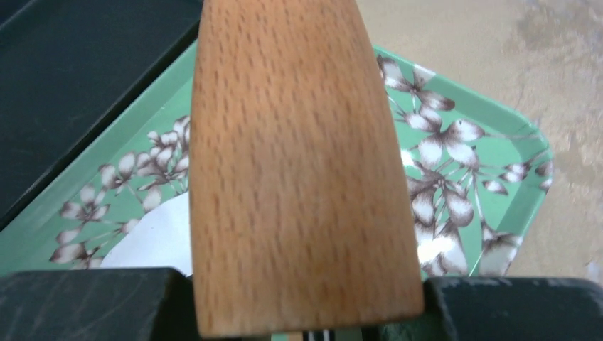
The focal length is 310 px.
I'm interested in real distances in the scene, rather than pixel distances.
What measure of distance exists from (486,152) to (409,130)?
0.198ft

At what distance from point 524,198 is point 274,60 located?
8.64 inches

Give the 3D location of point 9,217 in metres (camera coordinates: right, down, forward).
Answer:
(-0.229, 0.033, 0.235)

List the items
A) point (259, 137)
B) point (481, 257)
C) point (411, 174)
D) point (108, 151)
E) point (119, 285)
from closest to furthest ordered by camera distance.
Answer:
point (119, 285) < point (259, 137) < point (481, 257) < point (411, 174) < point (108, 151)

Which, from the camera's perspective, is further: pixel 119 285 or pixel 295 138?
pixel 295 138

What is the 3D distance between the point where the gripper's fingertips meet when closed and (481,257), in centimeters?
13.8

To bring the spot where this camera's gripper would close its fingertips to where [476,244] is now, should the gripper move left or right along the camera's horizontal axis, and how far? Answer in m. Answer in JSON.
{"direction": "right", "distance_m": 0.119}

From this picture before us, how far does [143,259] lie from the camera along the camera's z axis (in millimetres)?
225

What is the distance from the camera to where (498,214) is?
21.9 cm

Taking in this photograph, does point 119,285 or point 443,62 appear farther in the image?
point 443,62

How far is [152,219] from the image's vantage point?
0.778 feet

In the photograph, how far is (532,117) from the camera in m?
0.248

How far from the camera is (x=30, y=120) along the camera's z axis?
0.295 m

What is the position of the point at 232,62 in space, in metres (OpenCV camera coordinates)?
(-0.017, -0.026, 0.070)

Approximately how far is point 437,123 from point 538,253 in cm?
11.7

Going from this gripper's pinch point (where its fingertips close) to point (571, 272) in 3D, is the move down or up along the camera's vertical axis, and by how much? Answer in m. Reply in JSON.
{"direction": "down", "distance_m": 0.040}

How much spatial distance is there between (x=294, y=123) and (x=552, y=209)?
24.1cm

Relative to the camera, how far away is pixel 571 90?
25.4cm

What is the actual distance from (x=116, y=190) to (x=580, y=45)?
0.418 m

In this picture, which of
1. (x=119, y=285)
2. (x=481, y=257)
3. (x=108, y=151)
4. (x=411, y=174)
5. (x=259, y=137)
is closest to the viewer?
(x=119, y=285)

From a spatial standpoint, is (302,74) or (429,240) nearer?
(302,74)

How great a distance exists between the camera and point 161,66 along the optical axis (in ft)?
0.944

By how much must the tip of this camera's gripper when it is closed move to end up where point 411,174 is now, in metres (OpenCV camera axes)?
(0.081, -0.026, 0.087)

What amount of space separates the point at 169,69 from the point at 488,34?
296 mm

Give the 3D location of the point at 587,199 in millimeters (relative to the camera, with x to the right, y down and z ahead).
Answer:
(203, 18, 221)

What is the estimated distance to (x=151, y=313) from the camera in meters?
0.031

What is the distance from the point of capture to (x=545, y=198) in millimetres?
204
